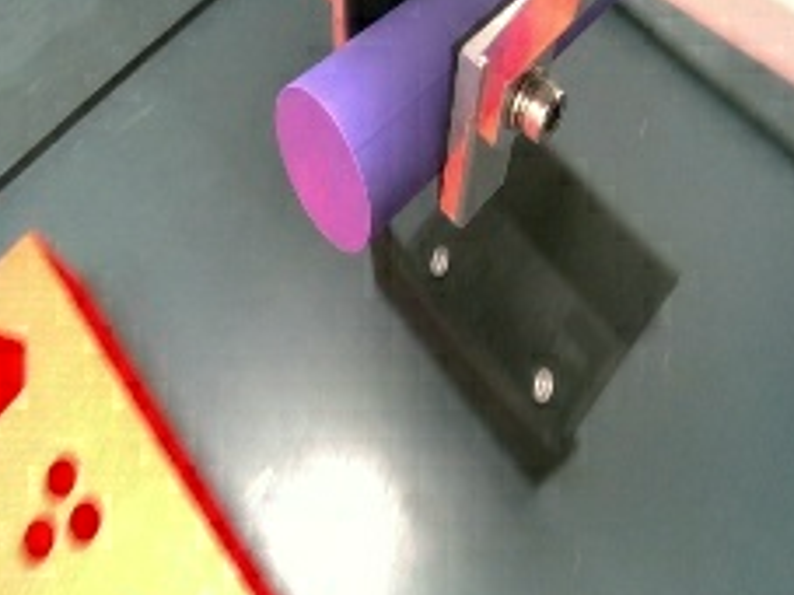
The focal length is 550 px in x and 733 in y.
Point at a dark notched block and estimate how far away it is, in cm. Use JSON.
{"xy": [547, 274], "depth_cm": 31.1}
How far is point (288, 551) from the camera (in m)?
0.28
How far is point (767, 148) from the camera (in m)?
0.34
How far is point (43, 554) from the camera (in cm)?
23.8
